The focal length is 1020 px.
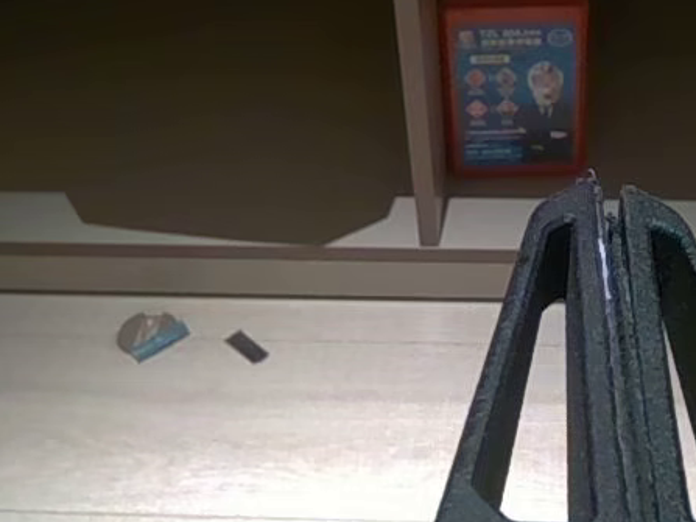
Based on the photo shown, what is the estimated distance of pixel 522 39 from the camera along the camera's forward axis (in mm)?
898

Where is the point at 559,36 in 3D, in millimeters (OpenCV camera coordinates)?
(192, -202, 891)

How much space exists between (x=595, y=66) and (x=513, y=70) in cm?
23.3

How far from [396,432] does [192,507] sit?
0.590 ft

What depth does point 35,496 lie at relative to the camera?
0.898 meters

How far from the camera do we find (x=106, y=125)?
113.5 centimetres

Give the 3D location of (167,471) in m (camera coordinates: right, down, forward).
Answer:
(-0.148, 0.179, 0.896)

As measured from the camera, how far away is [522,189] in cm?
99.0

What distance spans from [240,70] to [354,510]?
0.548 metres

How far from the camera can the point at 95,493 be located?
891mm

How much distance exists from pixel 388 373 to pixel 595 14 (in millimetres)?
534

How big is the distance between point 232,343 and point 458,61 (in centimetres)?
34.0

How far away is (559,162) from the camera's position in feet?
3.217

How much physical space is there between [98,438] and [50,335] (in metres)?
0.141

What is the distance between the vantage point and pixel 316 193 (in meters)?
1.018

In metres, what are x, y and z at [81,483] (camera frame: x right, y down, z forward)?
(-0.219, 0.188, 0.901)

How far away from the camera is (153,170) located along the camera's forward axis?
3.517 feet

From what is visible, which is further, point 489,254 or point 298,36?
point 298,36

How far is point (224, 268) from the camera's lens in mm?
1002

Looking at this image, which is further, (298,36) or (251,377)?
(298,36)
